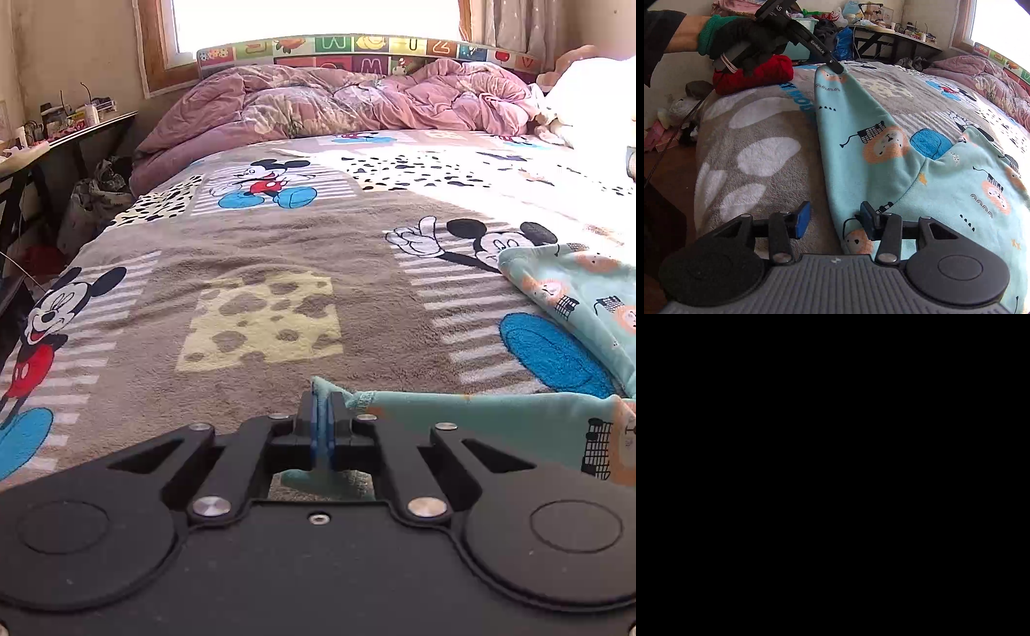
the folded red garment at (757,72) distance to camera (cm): 34.9
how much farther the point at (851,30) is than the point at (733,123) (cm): 76.0
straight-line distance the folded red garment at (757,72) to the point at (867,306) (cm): 43.9
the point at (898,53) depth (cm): 175.7
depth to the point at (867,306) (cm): 3.6
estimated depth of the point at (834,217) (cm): 15.0
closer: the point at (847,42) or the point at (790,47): point at (790,47)
